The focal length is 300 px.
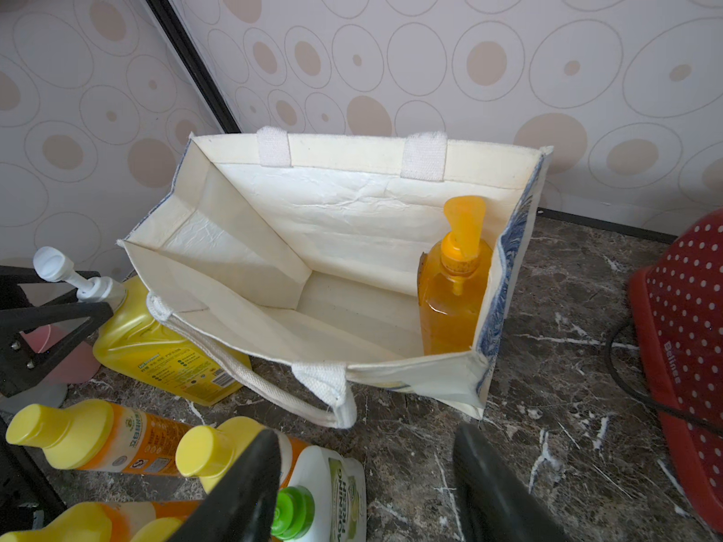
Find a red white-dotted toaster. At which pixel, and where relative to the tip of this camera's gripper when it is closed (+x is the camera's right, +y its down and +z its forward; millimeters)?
(722, 356), offset (326, 22, 175)

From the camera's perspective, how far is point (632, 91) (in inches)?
15.06

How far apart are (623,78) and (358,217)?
14.95 inches

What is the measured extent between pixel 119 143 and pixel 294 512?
0.765 m

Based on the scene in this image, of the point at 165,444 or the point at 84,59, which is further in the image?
the point at 84,59

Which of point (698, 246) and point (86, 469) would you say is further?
point (698, 246)

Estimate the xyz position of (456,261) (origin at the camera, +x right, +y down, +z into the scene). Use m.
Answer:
(0.082, -0.008, 0.260)

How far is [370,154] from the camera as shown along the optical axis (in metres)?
0.277

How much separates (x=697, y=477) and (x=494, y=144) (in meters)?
0.366

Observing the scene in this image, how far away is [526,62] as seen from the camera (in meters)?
0.418

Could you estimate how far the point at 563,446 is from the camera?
0.355 metres

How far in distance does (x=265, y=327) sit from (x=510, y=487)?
27.3 cm

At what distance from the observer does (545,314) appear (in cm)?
44.0

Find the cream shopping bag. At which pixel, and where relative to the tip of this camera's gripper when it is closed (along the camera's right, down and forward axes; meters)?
(346,221), offset (-0.019, -0.106, 0.270)

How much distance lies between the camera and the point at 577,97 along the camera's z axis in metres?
0.418

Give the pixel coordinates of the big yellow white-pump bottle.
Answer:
(154, 347)

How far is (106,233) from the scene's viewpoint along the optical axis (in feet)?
2.220

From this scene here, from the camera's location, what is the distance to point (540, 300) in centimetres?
45.2

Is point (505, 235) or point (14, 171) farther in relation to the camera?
point (14, 171)

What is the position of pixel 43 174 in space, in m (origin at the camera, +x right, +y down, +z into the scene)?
(-0.588, -0.167, 0.568)
